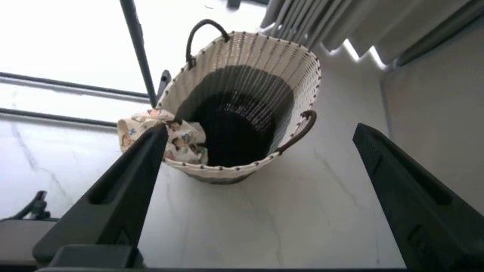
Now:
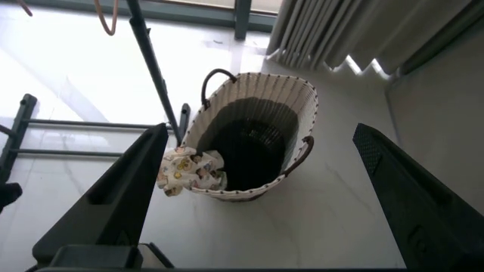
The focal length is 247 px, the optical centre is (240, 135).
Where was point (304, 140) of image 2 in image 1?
[303, 115]
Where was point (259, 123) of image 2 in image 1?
[249, 99]
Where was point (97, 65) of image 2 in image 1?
[63, 15]
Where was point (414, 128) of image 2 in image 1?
[407, 121]
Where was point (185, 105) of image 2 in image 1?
[166, 72]
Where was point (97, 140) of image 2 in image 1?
[56, 102]
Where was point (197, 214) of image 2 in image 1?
[170, 195]
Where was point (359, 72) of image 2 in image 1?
[356, 58]
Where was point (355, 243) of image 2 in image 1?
[339, 237]
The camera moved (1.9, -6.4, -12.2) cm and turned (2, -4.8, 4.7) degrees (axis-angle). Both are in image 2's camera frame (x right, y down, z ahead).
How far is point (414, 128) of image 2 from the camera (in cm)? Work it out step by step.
Match in image 1: (407, 121)
Lens distortion: small
Corrected for the turn = (407, 121) rotated by (-2, 4.8, -4.7) degrees = (437, 114)
Disparity in x = 437 - 414 = 23 px
Pixels from centre = 437 - 240 = 197 px
Depth = (focal length * move right - pixels from centre * move ahead) / disparity = (247 * 1.9 - 197 * (-12.2)) / 23 = (469.3 - (-2403.4)) / 23 = 2872.7 / 23 = 124.9 cm
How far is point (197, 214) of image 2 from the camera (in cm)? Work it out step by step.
Match in image 1: (170, 195)
Lens distortion: small
Corrected for the turn = (170, 195) rotated by (-2, 4.8, -4.7) degrees = (197, 208)
Disparity in y = 208 - 214 = -6 px, too small to triangulate
Depth ~ 109.1 cm
